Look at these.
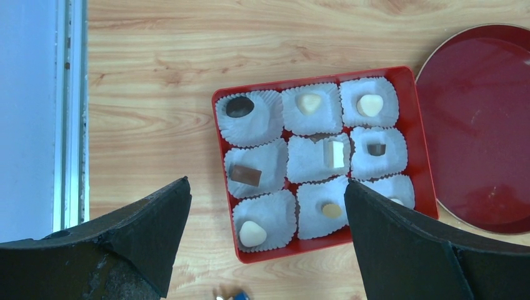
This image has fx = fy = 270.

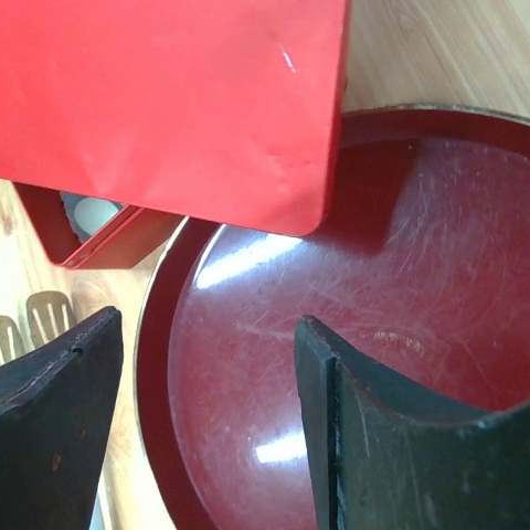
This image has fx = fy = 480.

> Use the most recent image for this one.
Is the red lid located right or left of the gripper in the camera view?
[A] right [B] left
[B]
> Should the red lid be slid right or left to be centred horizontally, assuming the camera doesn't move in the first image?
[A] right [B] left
[B]
